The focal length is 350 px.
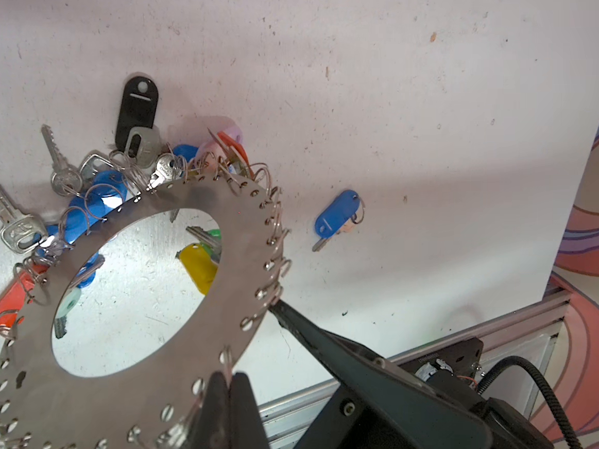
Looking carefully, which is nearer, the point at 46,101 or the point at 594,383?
the point at 46,101

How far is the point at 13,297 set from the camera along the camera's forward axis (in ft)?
0.632

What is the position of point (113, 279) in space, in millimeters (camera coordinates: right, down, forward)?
(-133, 37, 228)

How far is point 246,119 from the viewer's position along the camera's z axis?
244 mm

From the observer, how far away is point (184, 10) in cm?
19.6

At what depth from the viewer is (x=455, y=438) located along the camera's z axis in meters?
0.131

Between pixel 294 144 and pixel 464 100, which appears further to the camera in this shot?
pixel 464 100

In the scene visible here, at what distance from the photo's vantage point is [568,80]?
1.467ft

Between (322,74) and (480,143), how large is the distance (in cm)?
21.3

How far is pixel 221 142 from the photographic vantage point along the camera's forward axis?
0.760 feet

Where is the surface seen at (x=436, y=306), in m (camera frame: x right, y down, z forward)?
(0.153, 0.088, 0.460)

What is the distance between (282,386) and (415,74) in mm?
301

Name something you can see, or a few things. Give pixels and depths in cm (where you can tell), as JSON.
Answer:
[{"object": "keyring", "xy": [34, 377]}, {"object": "keys", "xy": [13, 223], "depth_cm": 18.0}]

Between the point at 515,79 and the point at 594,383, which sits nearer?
the point at 515,79

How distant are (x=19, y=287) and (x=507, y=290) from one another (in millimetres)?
560

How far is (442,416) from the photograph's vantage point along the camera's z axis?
0.131m

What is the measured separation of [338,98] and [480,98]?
6.79 inches

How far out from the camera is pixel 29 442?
10.2cm
